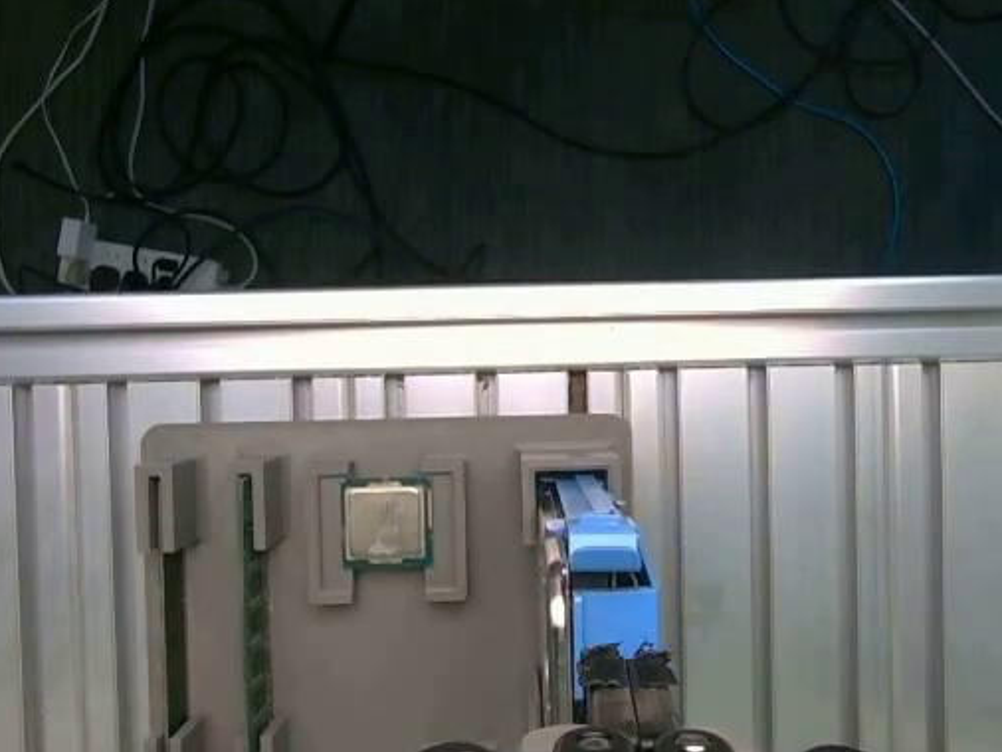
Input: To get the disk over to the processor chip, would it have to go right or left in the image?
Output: Left.
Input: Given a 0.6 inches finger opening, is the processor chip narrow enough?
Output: No.
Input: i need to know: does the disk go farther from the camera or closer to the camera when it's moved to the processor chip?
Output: Farther.
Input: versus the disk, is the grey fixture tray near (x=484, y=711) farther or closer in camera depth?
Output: Farther.
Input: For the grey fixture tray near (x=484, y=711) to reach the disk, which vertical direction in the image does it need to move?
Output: Up.
